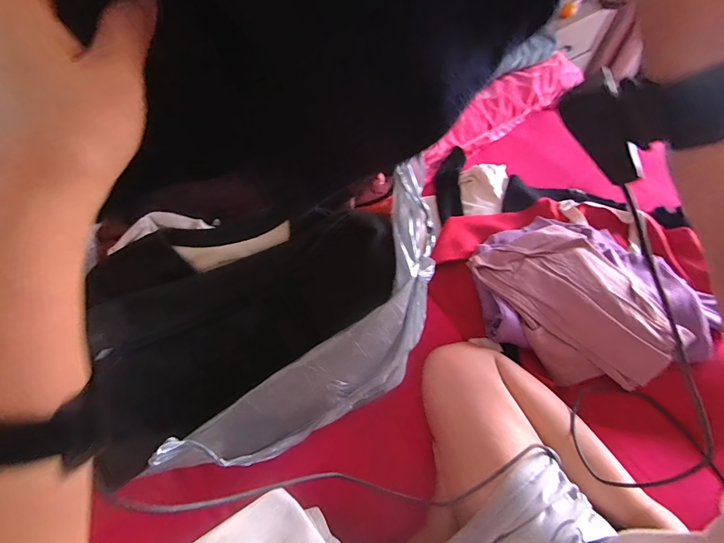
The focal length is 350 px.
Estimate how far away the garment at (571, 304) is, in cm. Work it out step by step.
Endpoints: (482, 315), (667, 317)
True span ≈ 31.7 cm
Apparent span = √((667 - 482)² + (317 - 315)²) = 185 px
Depth = focal length × true span / apparent span = 350 × 31.7 / 185 = 60.0 cm
